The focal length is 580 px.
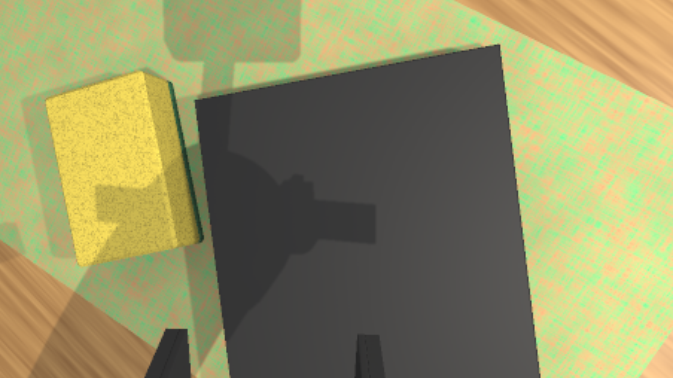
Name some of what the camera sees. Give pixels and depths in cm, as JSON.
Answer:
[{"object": "sponge", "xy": [124, 168], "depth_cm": 33.9}, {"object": "box", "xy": [384, 255], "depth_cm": 31.3}]

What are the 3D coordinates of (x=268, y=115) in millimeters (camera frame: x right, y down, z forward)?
(-38, -41, 327)

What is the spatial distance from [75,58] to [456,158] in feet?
0.869

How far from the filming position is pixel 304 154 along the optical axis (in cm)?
32.2

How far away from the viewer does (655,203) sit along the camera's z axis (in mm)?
317

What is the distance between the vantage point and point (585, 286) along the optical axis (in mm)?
324

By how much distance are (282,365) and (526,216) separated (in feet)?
0.532

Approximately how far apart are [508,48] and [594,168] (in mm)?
82

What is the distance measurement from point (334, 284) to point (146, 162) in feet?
0.430

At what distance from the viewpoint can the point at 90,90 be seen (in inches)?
13.52

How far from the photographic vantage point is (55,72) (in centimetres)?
39.3

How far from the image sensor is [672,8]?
316mm

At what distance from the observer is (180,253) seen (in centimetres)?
37.4

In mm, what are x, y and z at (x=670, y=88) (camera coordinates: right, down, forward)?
(176, -53, 316)

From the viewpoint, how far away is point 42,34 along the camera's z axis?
1.296 feet
